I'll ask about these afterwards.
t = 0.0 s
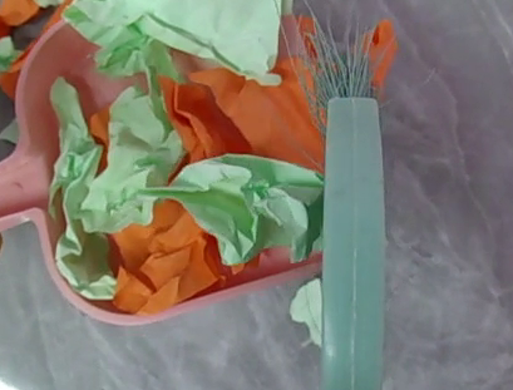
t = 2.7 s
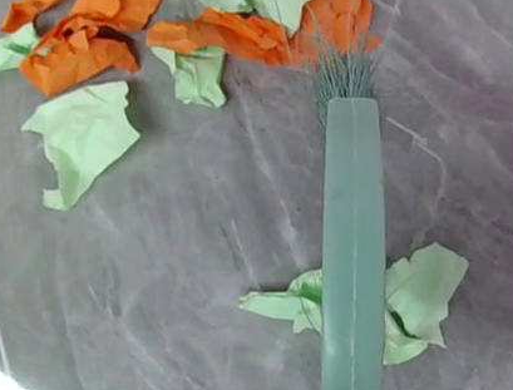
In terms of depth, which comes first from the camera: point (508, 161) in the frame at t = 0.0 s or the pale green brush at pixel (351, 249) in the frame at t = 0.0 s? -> the pale green brush at pixel (351, 249) in the frame at t = 0.0 s
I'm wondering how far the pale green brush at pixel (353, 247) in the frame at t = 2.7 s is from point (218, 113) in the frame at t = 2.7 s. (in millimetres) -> 258 mm
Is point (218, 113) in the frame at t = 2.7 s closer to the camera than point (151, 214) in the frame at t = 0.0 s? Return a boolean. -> false
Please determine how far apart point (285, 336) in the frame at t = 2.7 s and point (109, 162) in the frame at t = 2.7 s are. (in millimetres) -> 147 mm
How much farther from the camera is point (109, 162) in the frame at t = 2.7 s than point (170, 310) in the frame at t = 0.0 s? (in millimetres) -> 125 mm
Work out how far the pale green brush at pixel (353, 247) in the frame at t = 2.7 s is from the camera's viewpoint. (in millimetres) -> 78 mm
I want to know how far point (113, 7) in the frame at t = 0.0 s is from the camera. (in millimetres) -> 202 mm
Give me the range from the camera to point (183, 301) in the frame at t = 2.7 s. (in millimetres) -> 301 mm
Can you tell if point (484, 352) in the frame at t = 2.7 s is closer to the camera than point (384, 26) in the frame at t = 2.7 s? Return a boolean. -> true
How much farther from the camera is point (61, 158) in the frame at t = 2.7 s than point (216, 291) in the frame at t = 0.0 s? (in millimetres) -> 126 mm
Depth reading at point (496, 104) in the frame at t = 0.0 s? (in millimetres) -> 394 mm
